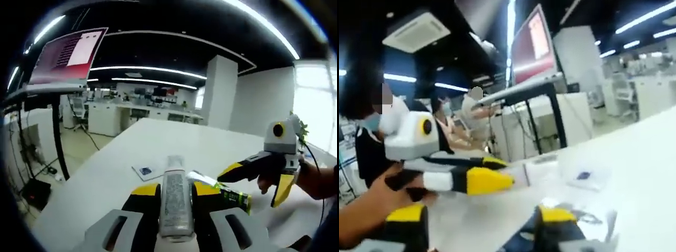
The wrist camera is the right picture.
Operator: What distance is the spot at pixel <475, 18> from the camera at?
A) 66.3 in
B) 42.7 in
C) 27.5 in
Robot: C)
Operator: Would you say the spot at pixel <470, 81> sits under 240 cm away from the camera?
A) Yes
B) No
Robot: B)
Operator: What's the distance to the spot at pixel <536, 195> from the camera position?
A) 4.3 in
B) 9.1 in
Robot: B)
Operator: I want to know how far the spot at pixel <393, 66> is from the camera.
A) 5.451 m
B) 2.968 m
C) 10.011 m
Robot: B)
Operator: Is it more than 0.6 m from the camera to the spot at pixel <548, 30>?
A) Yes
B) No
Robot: B)
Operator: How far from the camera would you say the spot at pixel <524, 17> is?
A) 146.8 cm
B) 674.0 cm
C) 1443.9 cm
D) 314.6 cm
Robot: D)
